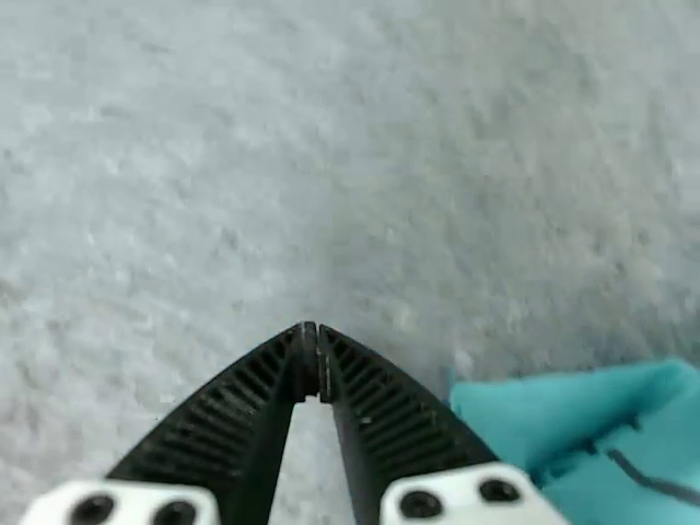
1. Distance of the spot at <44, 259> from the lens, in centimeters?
About 14.9 cm
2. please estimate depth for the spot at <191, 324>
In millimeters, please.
About 149 mm
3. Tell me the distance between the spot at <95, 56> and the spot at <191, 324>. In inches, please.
About 3.3 in
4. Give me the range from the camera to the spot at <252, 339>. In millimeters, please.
About 149 mm
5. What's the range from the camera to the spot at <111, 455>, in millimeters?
About 149 mm
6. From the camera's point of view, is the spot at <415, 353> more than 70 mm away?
Yes
